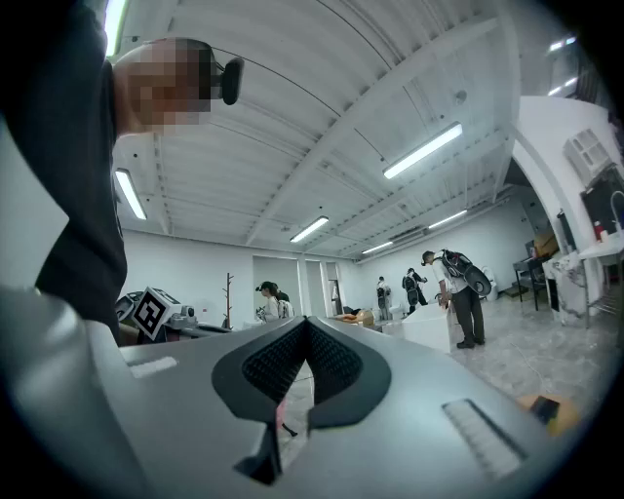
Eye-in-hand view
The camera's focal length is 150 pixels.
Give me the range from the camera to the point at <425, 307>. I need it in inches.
102.2
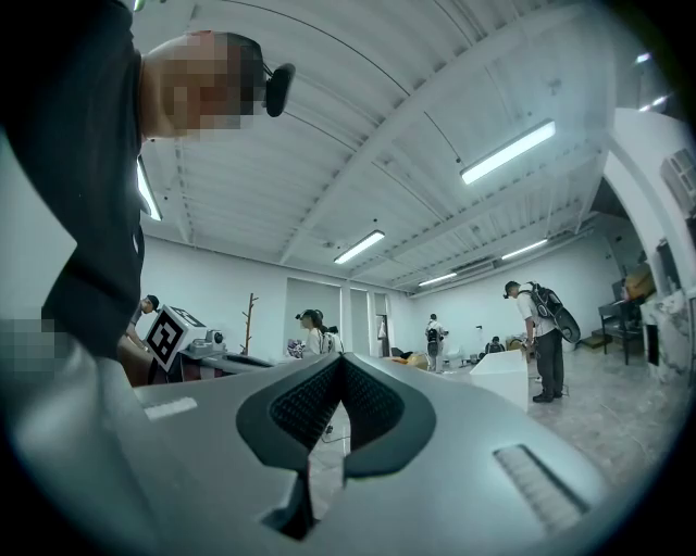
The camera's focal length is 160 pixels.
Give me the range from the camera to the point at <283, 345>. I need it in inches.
119.3
